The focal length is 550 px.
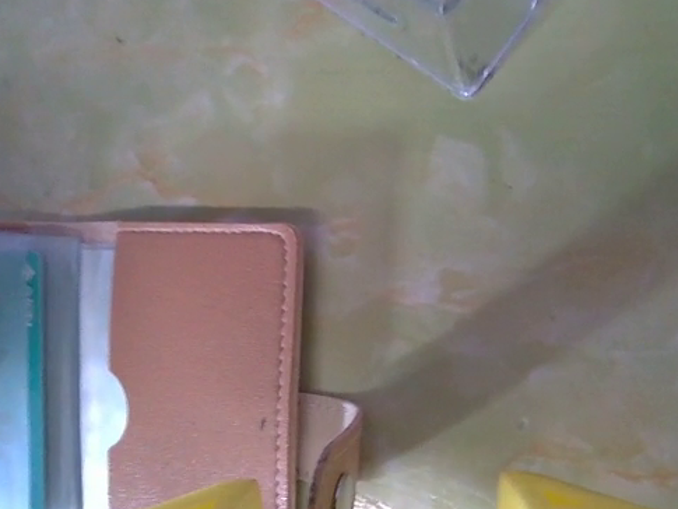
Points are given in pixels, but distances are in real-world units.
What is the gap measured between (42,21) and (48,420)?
12.7 centimetres

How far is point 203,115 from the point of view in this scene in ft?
0.50

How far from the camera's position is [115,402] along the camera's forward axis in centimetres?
15.5

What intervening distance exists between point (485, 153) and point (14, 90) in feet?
0.53

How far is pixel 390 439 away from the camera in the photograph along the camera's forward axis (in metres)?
0.12

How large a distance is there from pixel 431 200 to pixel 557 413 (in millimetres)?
53

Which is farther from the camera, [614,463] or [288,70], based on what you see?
[288,70]

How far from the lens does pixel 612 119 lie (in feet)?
0.35

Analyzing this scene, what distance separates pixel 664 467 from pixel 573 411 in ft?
0.06

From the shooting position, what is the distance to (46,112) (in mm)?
183

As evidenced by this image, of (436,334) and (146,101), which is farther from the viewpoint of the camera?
(146,101)

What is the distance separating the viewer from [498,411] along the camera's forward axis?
113mm

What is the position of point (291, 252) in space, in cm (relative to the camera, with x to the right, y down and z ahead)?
(-1.1, 0.0, 13.2)

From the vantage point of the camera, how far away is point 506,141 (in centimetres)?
11.5

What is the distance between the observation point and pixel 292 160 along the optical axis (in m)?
0.14

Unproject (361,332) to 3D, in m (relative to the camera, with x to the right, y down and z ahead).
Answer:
(0.005, 0.018, 0.129)

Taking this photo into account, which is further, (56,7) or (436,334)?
(56,7)

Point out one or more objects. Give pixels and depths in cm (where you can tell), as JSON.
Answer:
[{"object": "clear hard plastic tray", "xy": [407, 0]}, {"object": "short strap", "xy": [332, 490], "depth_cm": 11.7}]
